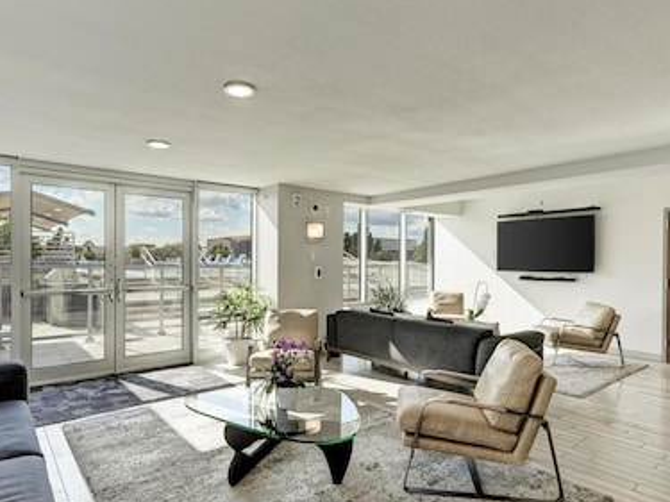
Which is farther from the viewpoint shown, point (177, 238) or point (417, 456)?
point (177, 238)

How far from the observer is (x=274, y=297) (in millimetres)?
5934

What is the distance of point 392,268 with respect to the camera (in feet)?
26.3

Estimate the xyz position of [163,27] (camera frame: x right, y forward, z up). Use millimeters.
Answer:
(-738, 1930, 956)

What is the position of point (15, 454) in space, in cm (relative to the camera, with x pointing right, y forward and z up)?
(-156, 214, -100)

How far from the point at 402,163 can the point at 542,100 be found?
1890mm

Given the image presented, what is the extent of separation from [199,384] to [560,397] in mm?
3697

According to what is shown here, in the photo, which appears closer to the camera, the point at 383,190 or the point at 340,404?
the point at 340,404

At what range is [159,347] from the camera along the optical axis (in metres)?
5.54

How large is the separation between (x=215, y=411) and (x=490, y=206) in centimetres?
612

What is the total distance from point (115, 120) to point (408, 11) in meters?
2.34

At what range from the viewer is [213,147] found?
3.99 meters

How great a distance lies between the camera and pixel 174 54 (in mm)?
2185

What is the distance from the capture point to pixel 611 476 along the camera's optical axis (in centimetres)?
284

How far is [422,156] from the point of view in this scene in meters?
4.33

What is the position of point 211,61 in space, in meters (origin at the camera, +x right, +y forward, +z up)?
(-0.62, 2.26, 0.95)

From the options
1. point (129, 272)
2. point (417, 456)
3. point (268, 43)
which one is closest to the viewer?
point (268, 43)

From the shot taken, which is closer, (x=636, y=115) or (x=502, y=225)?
(x=636, y=115)

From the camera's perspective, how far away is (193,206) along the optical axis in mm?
5686

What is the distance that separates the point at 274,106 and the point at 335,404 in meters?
2.06

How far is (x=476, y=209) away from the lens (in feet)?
25.7

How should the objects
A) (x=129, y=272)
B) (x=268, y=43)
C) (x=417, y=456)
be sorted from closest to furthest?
(x=268, y=43), (x=417, y=456), (x=129, y=272)

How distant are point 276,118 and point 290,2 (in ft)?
4.82
